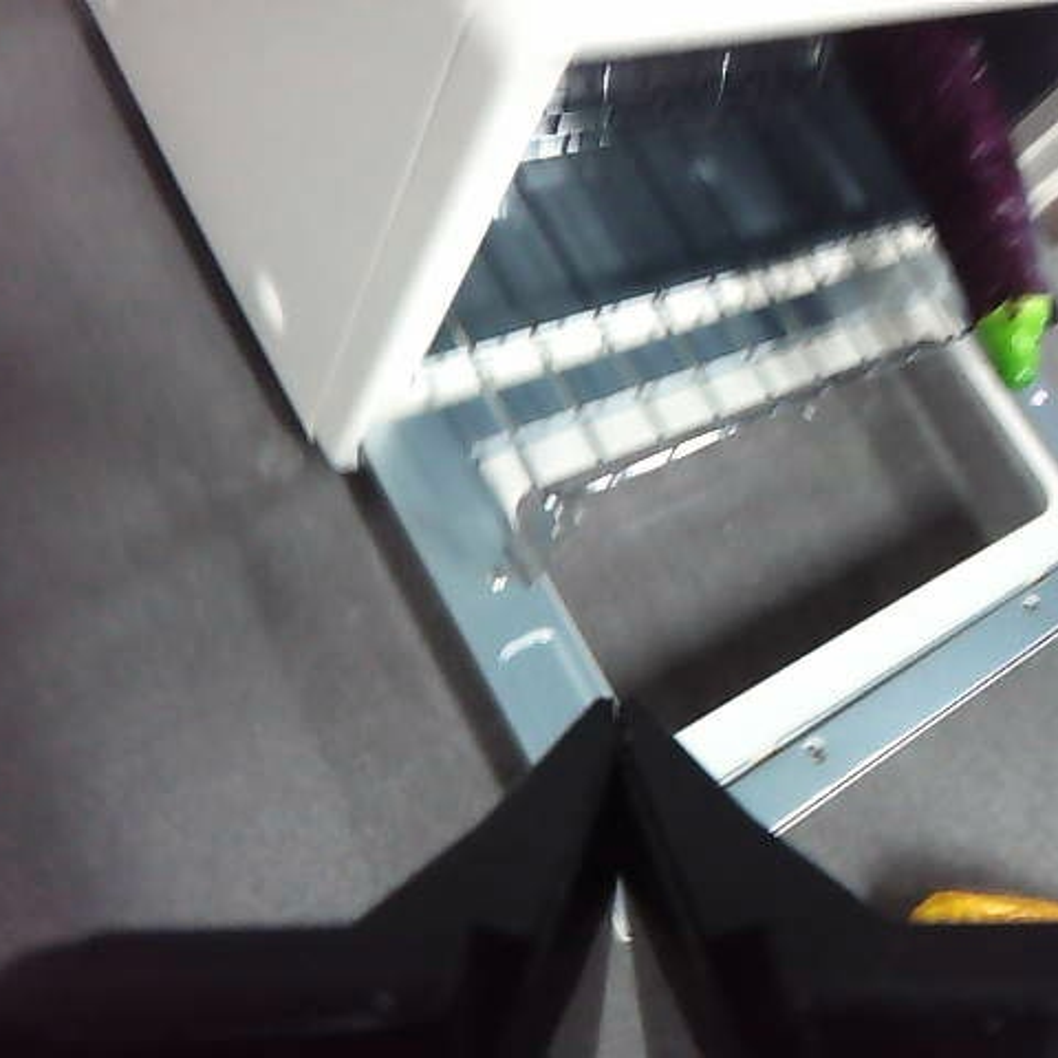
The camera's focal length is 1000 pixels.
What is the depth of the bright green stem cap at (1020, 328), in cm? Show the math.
True size ≈ 2.5 cm
Edges: (1006, 301), (1039, 363)
Size in pixels = √((1039 − 1006)² + (363 − 301)²) = 70 px
Depth = focal length × true size ÷ size in pixels = 1000 × 2.5 ÷ 70 = 35.7 cm
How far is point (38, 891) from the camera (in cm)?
25.6
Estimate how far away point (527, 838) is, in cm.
9.2
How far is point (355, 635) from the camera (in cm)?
31.4
